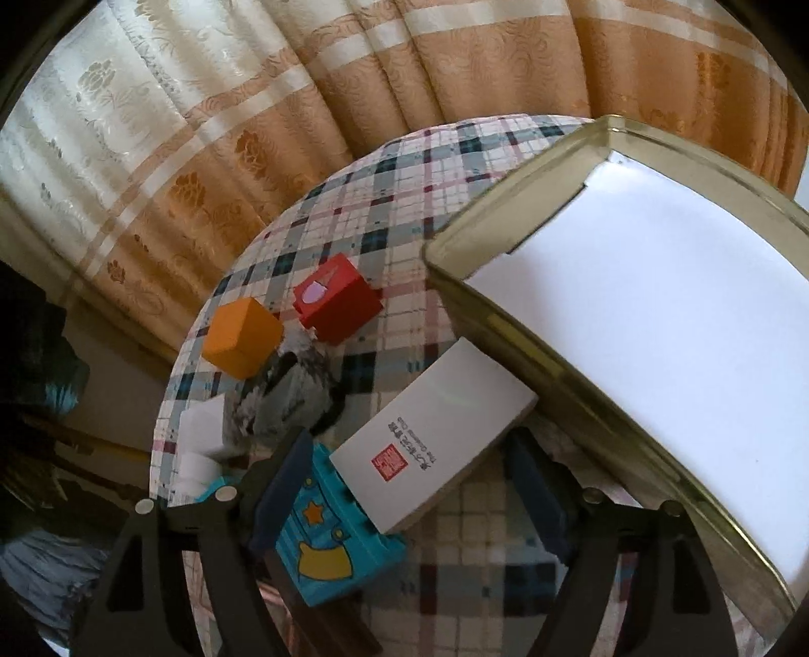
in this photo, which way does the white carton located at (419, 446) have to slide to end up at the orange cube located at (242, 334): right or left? left
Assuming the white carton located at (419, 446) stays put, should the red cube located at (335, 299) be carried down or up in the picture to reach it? down
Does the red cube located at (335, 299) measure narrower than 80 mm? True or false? true
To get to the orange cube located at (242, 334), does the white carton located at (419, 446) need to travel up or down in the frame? up
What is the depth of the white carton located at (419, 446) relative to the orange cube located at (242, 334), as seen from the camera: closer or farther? closer
